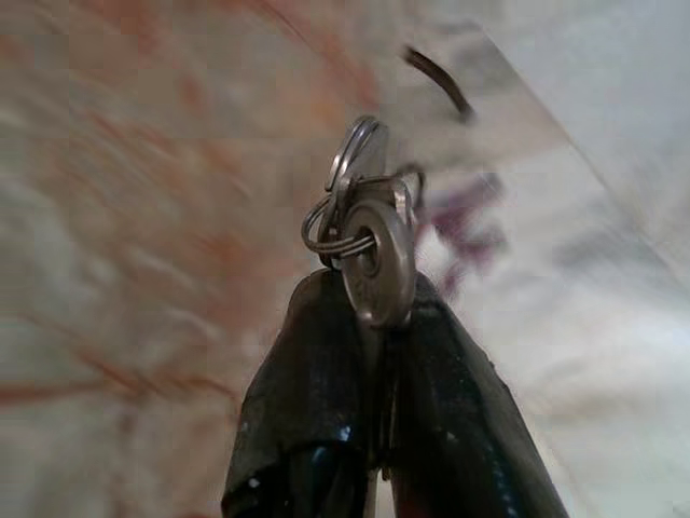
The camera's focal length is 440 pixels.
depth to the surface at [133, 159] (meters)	0.272
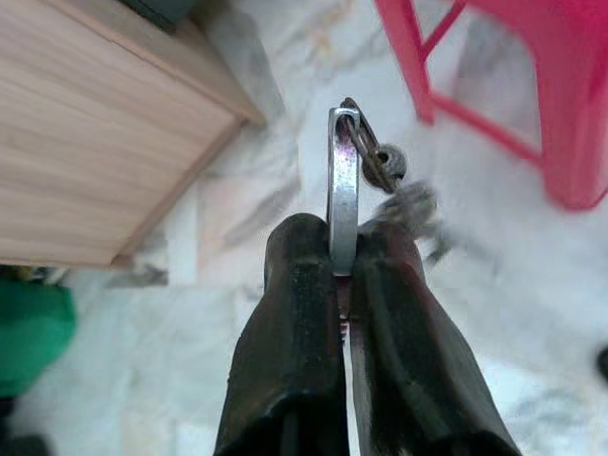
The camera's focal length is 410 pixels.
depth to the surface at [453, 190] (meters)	0.729
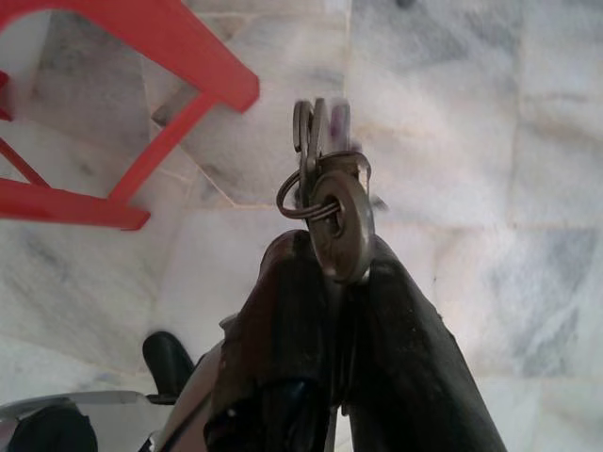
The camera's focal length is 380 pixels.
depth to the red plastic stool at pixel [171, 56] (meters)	0.396
